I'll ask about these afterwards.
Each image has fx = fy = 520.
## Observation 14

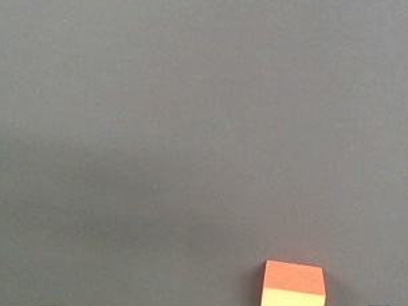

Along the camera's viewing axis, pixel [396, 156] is 0.513 m out.
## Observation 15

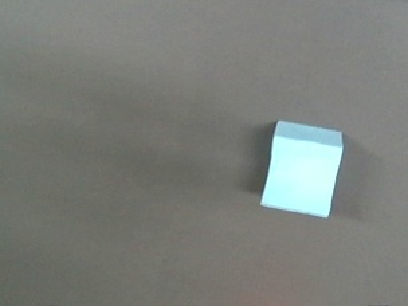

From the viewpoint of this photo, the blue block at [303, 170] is 0.433 m away.
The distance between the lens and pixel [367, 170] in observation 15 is 0.477 m.
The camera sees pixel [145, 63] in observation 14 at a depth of 0.529 m.
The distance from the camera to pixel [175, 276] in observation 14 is 0.577 m.
